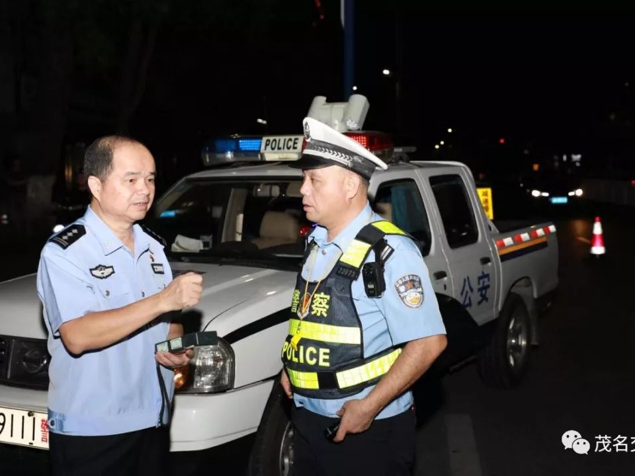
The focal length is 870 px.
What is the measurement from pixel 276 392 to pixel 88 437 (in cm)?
126

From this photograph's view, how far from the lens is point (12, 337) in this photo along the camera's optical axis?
3.99 metres

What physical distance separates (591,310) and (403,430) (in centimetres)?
782

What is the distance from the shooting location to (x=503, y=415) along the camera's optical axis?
242 inches

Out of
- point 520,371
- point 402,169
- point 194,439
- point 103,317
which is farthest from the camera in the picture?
point 520,371

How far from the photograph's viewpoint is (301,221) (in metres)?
5.30

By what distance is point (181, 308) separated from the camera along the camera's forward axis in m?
2.62

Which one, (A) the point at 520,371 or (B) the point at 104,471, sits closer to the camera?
(B) the point at 104,471

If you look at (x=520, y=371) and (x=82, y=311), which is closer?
(x=82, y=311)

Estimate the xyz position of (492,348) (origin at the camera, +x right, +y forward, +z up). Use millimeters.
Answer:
(1299, 6409, -818)

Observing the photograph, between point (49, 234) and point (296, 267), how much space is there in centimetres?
1552

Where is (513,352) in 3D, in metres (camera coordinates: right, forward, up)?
(1.54, 6.77, -0.90)

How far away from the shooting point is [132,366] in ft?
9.30

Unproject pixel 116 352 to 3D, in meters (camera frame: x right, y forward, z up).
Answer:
(-0.65, 2.79, -0.37)

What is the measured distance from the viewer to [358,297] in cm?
278

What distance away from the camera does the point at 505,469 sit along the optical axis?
16.7ft

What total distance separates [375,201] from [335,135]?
2225 mm

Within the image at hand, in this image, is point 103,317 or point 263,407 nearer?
point 103,317

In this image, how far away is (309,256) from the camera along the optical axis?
308 centimetres

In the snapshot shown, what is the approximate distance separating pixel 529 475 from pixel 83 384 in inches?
122

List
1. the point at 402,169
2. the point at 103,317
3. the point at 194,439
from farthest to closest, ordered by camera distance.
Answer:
the point at 402,169
the point at 194,439
the point at 103,317

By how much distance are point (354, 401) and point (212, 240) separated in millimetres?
3139

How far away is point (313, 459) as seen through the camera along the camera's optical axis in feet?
9.69
